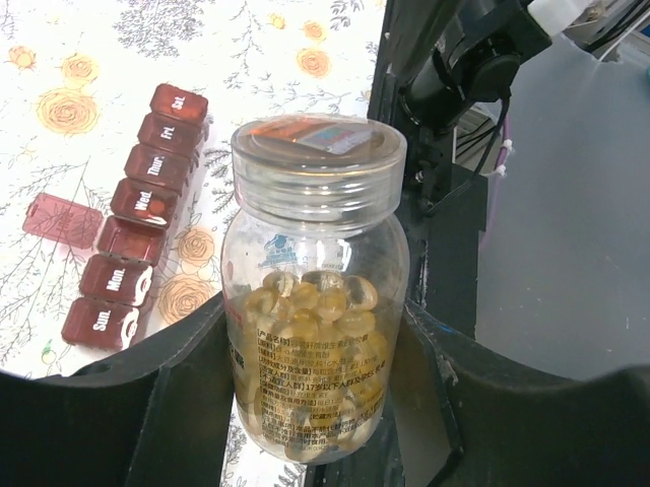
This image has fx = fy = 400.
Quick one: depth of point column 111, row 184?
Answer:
about 0.290m
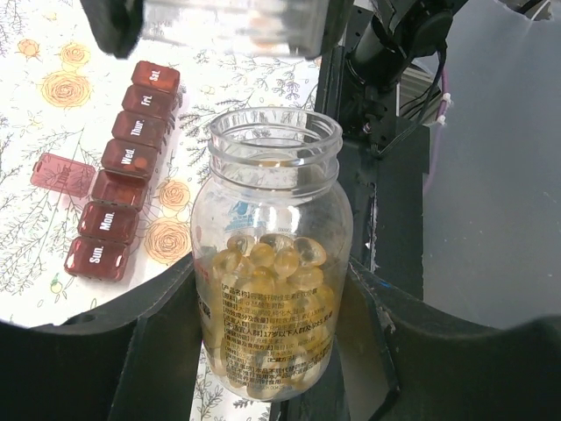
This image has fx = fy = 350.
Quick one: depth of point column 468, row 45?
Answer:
about 0.476m
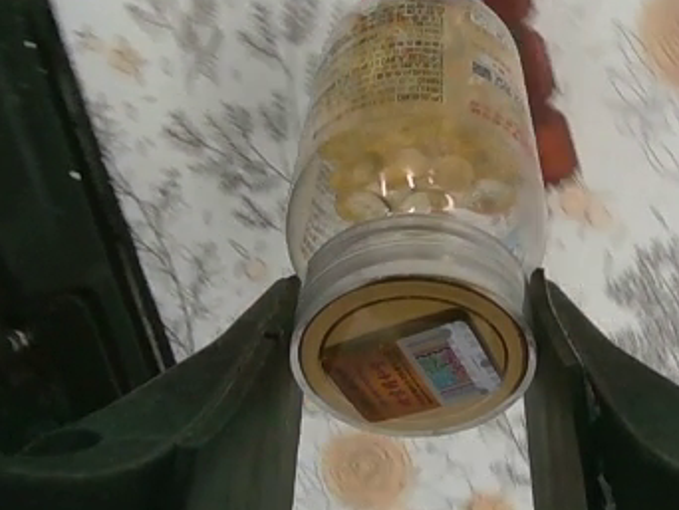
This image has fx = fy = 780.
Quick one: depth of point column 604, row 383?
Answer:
about 0.092m
